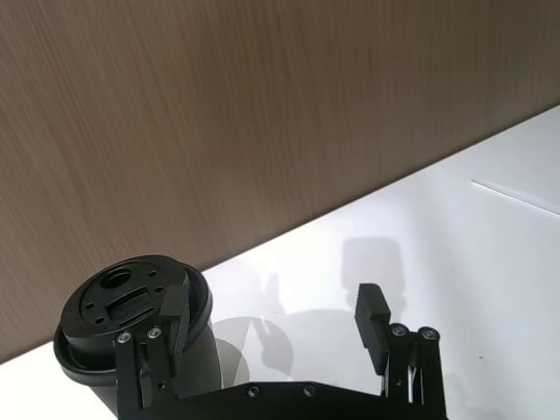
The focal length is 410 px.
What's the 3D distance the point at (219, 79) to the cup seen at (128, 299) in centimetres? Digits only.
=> 21.0
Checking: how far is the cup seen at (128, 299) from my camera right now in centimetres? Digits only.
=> 22.4
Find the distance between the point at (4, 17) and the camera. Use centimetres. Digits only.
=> 26.5
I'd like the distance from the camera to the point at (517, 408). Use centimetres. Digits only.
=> 23.9
